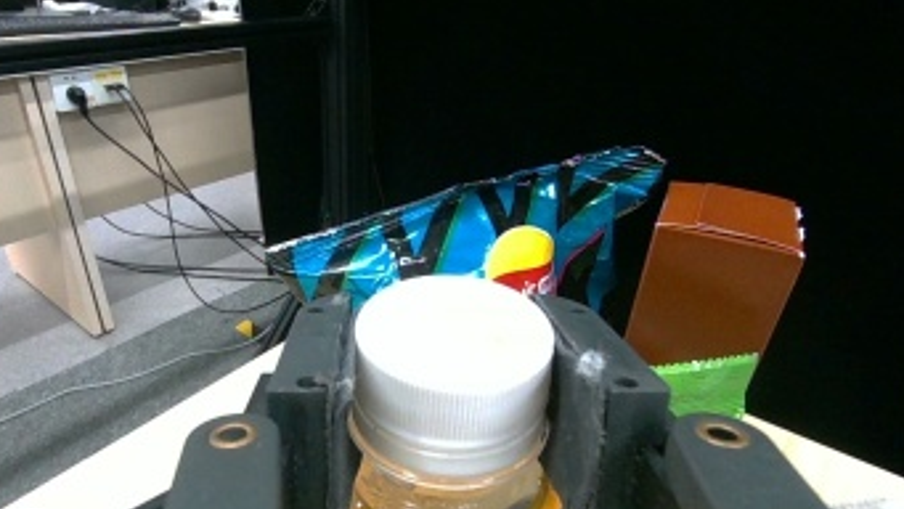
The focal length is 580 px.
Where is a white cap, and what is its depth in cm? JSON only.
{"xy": [428, 428], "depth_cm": 7.2}
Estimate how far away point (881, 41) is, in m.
0.728
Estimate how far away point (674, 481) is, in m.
0.064
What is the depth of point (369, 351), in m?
0.076
